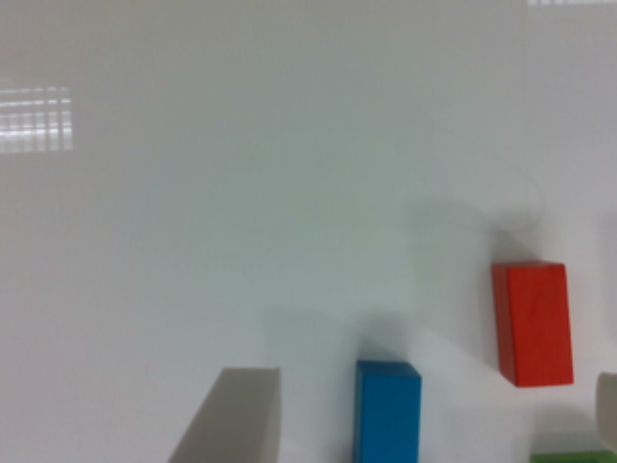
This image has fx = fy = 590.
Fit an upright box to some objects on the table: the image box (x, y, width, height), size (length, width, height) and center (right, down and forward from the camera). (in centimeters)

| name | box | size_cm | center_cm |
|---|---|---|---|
| red block | [492, 262, 83, 126] | [5.9, 3.0, 2.8] | [11.1, 4.5, 30.2] |

